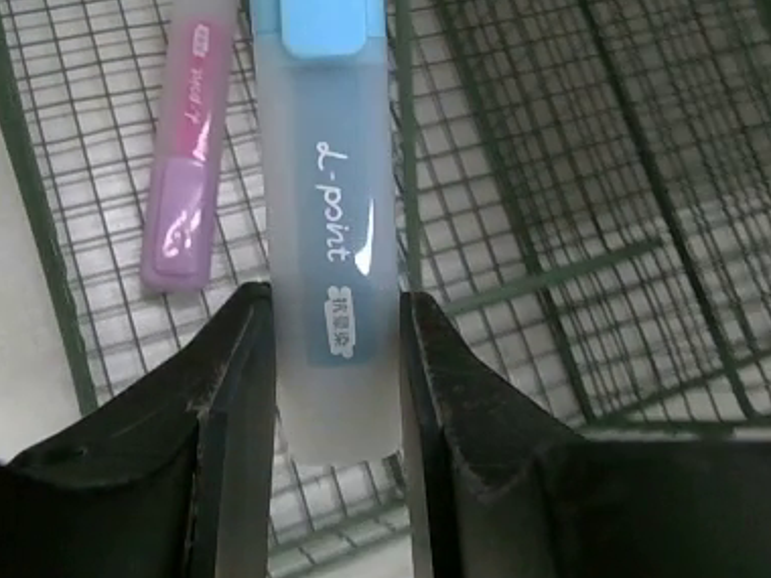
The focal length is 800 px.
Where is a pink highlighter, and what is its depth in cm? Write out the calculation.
Position in the image: (183, 157)
Edges: (157, 132), (222, 139)
Apparent size = sqrt((222 - 157)^2 + (139 - 132)^2) = 65 px
Physical size: about 2.3 cm
Distance = focal length * physical size / apparent size = 800 * 2.3 / 65 = 28.3 cm
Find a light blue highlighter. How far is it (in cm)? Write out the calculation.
Position in the image: (321, 86)
Edges: (261, 134), (389, 127)
Apparent size = sqrt((389 - 261)^2 + (134 - 127)^2) = 128 px
Physical size: about 2.2 cm
Distance = focal length * physical size / apparent size = 800 * 2.2 / 128 = 13.8 cm
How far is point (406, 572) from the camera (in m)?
0.279
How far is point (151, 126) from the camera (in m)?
0.294
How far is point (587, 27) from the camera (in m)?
0.354
